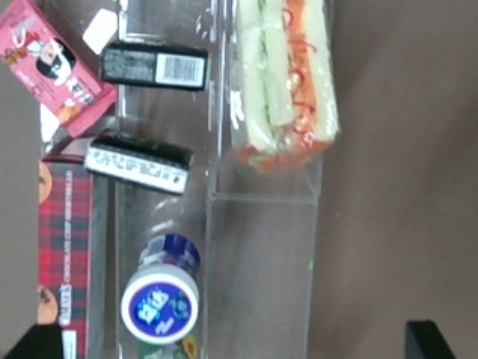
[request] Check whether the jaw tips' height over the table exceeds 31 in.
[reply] no
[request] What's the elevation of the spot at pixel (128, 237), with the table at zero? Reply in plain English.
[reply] It's 0.7 in up.
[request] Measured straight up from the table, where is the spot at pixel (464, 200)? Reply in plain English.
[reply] Its height is 0.0 in.
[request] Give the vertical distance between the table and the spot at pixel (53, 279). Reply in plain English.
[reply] It's 4.4 in up.
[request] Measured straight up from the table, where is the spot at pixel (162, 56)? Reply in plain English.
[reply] It's 5.6 in up.
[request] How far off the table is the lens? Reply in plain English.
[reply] The camera is at 21.6 in.
